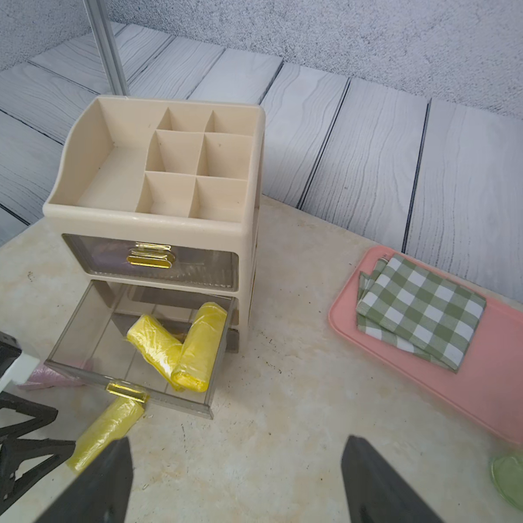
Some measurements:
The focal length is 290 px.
Q1. Distance between end-effector fingertips and the flatter yellow roll at (191, 375)?
1) 22.9 cm 2) 13.1 cm 3) 7.5 cm
A1. 1)

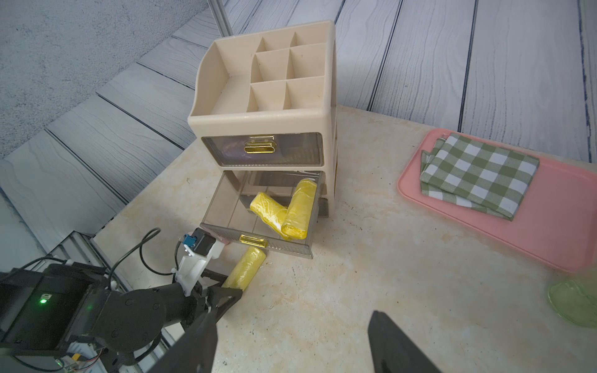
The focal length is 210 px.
Q2. Distance between end-effector fingertips and the flatter yellow roll at (295, 226)?
1) 22.1 cm 2) 34.9 cm
A2. 1)

